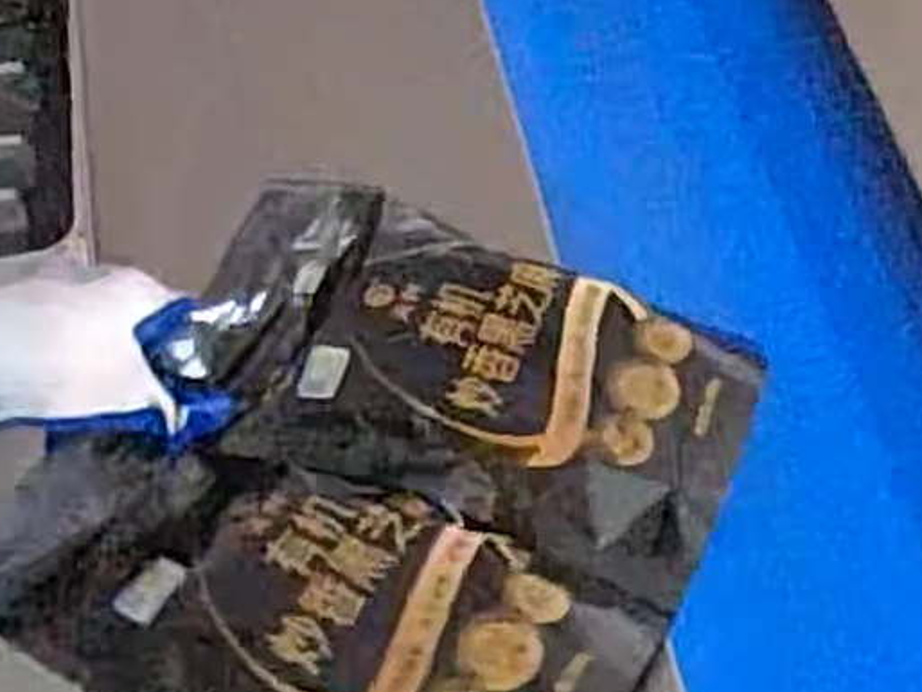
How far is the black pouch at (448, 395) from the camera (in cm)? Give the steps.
Edges: (205, 287), (735, 479)
Physical size ≈ 24.8 cm
Size in the image = sqrt((735 - 205)^2 + (479 - 287)^2) = 564 px
Focal length ≈ 1360 px
Depth = focal length * physical size / size in the image = 1360 * 24.8 / 564 = 59.8 cm
